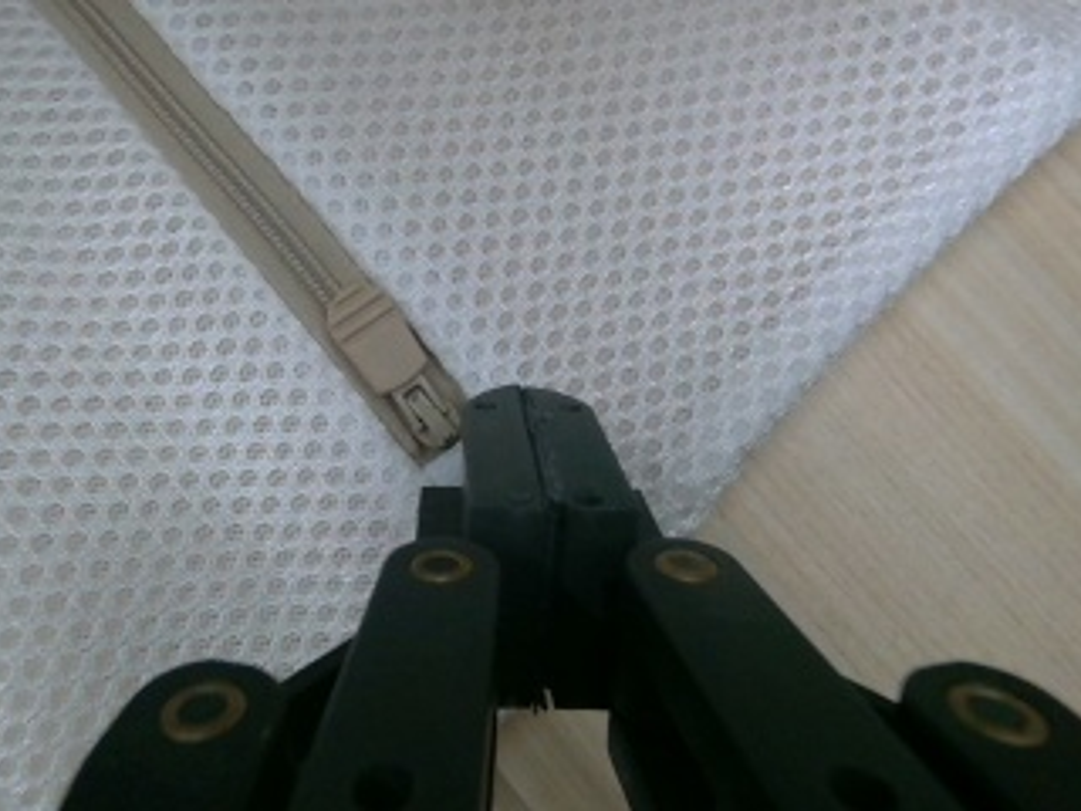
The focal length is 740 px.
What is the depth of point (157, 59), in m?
0.12
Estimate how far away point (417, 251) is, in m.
0.11
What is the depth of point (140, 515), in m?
0.10
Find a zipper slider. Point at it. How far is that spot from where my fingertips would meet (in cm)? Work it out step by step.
Where the fingertips would meet: at (516, 447), depth ≈ 11.2 cm
Zipper slider: at (373, 332), depth ≈ 10.1 cm
Ahead = object depth - fingertip depth = 10.1 - 11.2 = -1.1 cm
Right of the fingertips ≈ -2.1 cm
Down from the fingertips ≈ -1.6 cm
Distance = √(ahead² + right² + down²) = √((-1.1)² + (-2.1)² + (-1.6)²) = 2.9 cm
